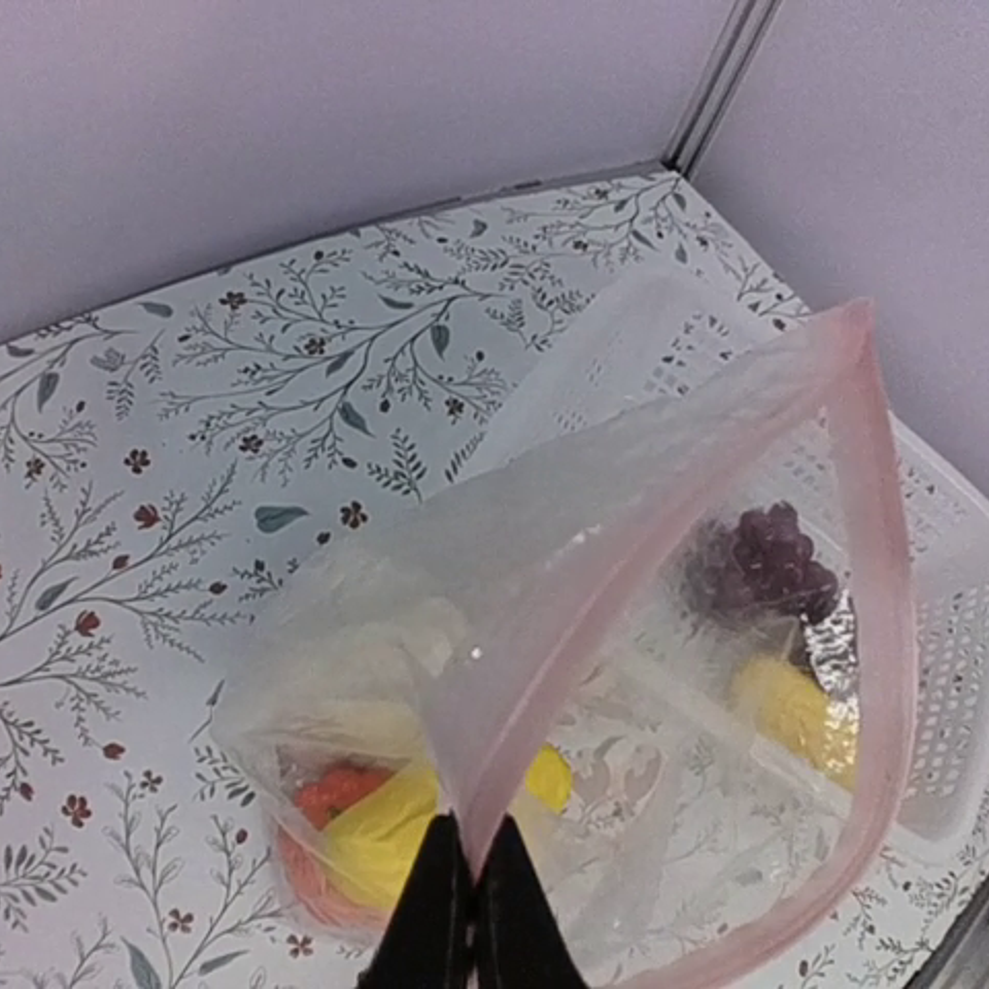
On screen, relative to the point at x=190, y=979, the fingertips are higher.
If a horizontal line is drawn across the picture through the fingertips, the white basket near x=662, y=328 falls above it.
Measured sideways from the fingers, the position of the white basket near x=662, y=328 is 12.9 centimeters right.
